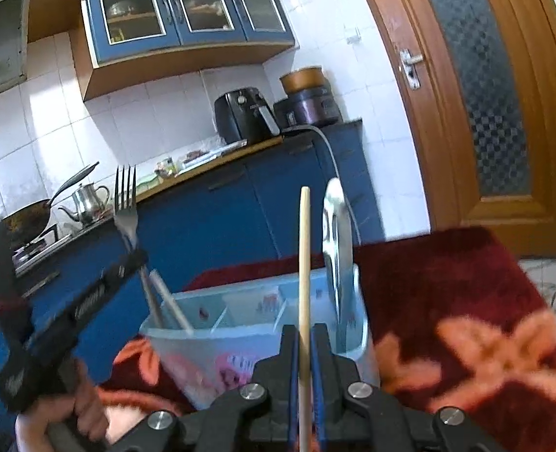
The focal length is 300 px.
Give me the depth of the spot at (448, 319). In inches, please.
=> Around 9.9 in
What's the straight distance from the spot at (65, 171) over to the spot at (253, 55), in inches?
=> Around 43.8 in
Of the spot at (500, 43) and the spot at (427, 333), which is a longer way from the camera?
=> The spot at (500, 43)
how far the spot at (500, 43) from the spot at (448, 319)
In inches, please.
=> Around 48.6 in
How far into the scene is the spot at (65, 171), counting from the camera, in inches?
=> Around 39.4 in
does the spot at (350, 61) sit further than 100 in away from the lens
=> Nope
